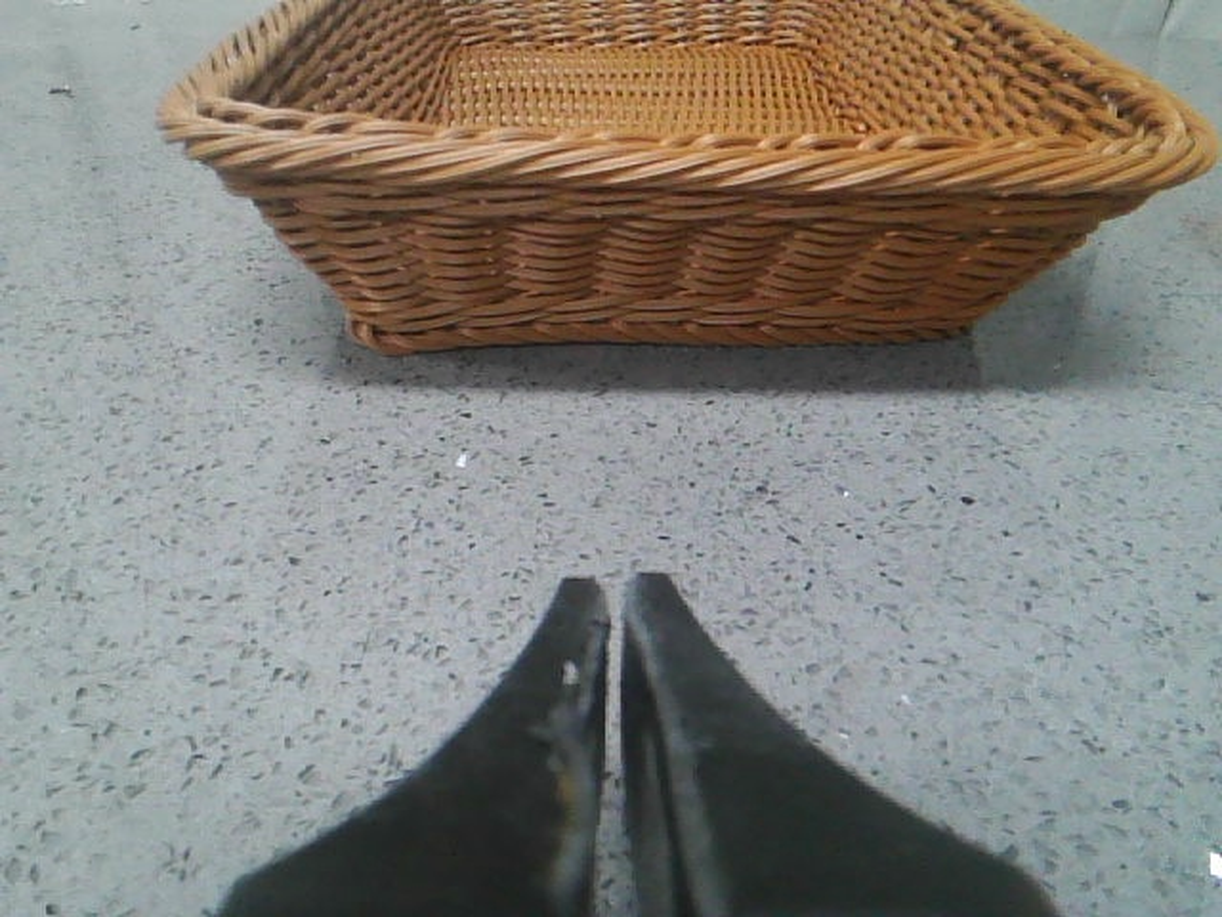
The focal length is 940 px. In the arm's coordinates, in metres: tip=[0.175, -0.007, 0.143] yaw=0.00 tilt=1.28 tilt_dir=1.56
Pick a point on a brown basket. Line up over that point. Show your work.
Brown basket: at (669, 251)
Spot straight below the gripper: (591, 856)
Gap right in the image ≈ 0.015 m
Gap up in the image ≈ 0.131 m
Image right, in the arm's axes = (cos(yaw), sin(yaw)) = (cos(0.00), sin(0.00)) = (1.000, 0.000)
Image up, in the arm's axes = (-sin(yaw), cos(yaw)) = (0.000, 1.000)
Move = gap right · image right + gap up · image up = 0.015 · (1.000, 0.000) + 0.131 · (0.000, 1.000) = (0.015, 0.131) m
Target = tip + move = (0.175, -0.007) + (0.015, 0.131) = (0.190, 0.124) m
Length of the move = √(0.015² + 0.131²) = 0.132 m
Lined up before the move (within 0.02 m)? 0.132 ≥ 0.02, so no
